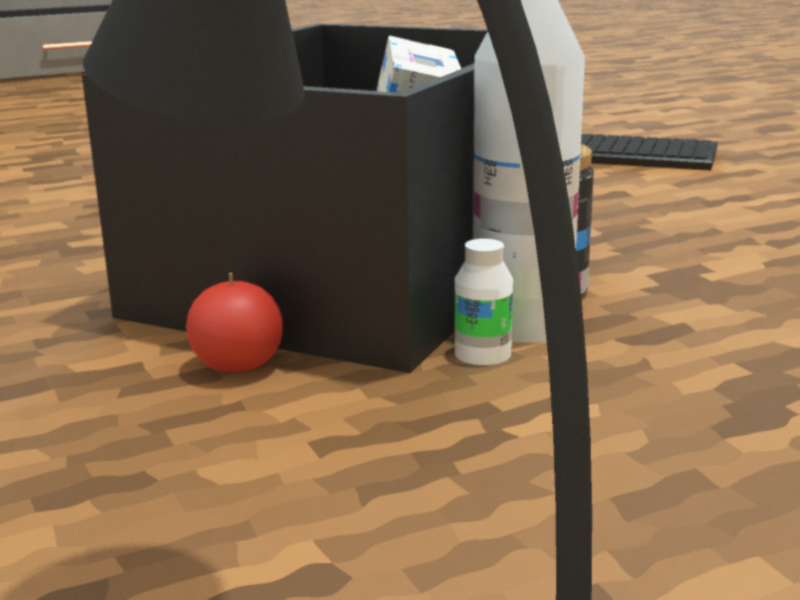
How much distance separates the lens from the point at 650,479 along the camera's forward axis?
66.6cm

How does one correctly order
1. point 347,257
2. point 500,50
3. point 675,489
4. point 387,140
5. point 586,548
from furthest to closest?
point 347,257 > point 387,140 > point 675,489 > point 586,548 > point 500,50

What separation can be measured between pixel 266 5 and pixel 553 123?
0.520 feet

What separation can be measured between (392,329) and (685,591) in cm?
33.1

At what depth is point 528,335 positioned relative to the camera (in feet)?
2.858

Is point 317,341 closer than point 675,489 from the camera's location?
No

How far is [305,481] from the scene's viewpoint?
671mm

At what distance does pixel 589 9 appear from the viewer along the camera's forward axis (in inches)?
135.62

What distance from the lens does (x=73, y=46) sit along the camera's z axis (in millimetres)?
2233

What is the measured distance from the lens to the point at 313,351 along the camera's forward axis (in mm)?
855

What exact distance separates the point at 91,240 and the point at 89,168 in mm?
355

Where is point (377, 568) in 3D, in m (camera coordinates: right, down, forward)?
(-0.013, 0.152, 0.582)

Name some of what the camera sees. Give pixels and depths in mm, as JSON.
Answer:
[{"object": "bottle", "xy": [483, 305], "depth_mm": 814}]

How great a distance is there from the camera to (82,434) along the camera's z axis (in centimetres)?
73.5

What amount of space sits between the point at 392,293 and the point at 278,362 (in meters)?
0.117

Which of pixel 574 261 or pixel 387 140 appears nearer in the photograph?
pixel 574 261

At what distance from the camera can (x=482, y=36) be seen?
110.6cm

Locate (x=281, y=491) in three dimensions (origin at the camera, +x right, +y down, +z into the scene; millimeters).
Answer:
(-76, 123, 660)
